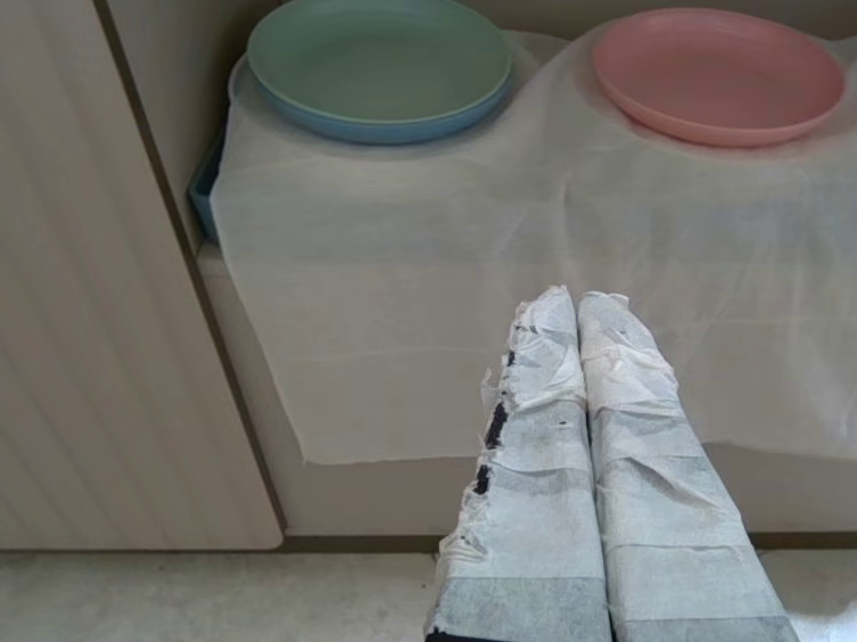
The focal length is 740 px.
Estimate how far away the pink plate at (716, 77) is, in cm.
57.7
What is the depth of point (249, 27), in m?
0.609
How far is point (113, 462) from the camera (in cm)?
65.9
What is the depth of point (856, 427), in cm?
61.0
